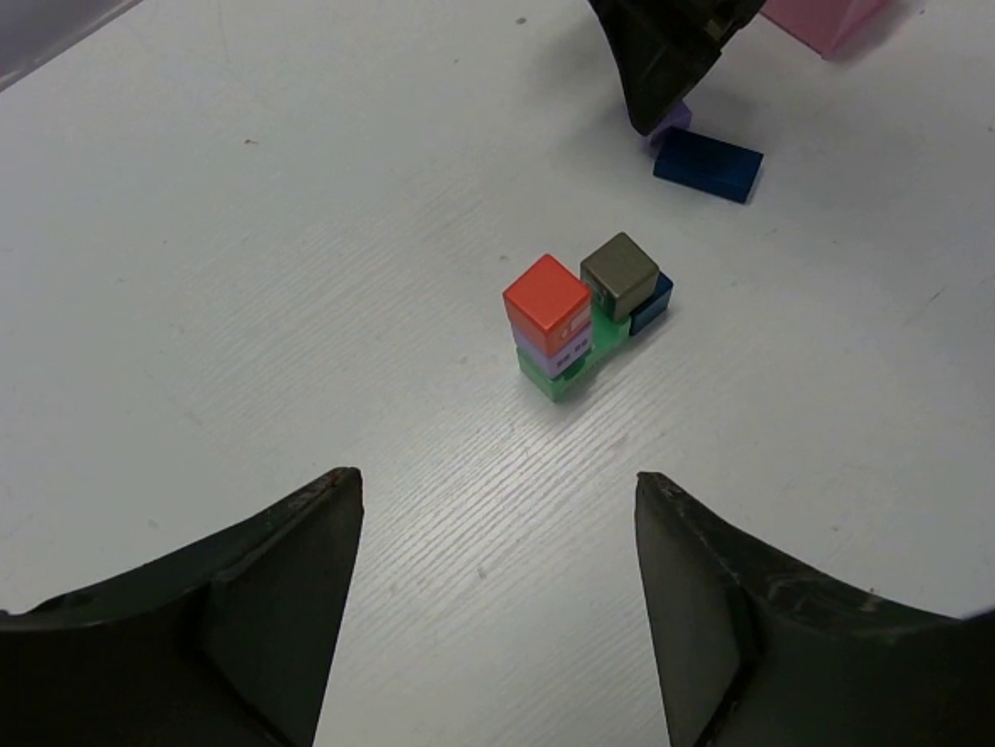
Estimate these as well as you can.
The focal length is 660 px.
(1) Compute the distance along the gripper's forward axis from the finger tips to the pink box near [822, 29].
Solution: Only counting the approach direction, the pink box near [822, 29] is forward of the fingertip plane by 37.3 cm.
(2) Fingers closer to the light purple cube near [577, 346] or the dark blue block near [705, 164]?
Solution: The jaws are nearer to one of the dark blue block near [705, 164] and the light purple cube near [577, 346], namely the light purple cube.
(3) Advance the TCP 41 cm along its approach direction: would it remain short of the grey-brown cube near [619, 274]? True or false?
Solution: False.
(4) Does the pink box near [822, 29] lie on the left-hand or right-hand side of the gripper?
Solution: To center on the pink box near [822, 29], the arm must translate right.
